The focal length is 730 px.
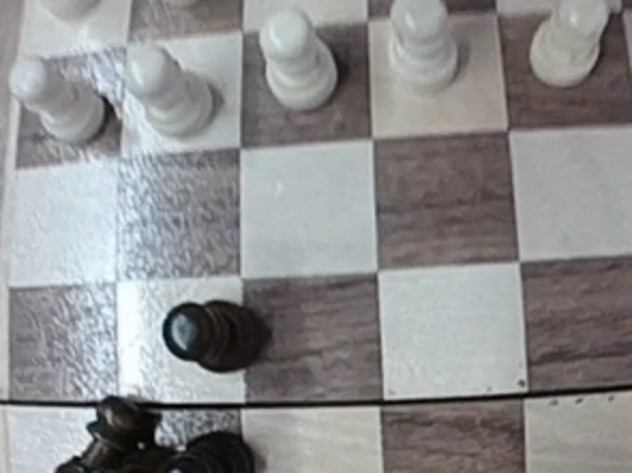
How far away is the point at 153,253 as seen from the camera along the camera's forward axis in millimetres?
168

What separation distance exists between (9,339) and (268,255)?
7.0 cm

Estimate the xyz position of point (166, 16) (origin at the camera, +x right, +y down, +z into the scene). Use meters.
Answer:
(-0.039, -0.055, 0.179)

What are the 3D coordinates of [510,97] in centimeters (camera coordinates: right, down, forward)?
(4.4, -3.2, 16.0)

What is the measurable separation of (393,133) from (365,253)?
1.10 inches

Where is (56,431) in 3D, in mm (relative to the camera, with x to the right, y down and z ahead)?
(-63, 46, 165)

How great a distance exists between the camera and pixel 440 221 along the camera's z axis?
158 mm

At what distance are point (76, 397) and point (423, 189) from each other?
3.71 inches

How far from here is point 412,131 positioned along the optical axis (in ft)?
0.534

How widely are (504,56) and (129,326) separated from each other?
0.107m

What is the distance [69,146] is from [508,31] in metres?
0.110

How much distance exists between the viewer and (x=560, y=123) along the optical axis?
157mm

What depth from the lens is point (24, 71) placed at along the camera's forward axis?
0.152m

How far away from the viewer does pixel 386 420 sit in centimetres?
15.3

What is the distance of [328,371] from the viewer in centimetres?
15.7

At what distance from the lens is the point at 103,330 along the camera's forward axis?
0.167 metres

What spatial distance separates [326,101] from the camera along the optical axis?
167 millimetres

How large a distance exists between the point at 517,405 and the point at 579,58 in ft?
0.251
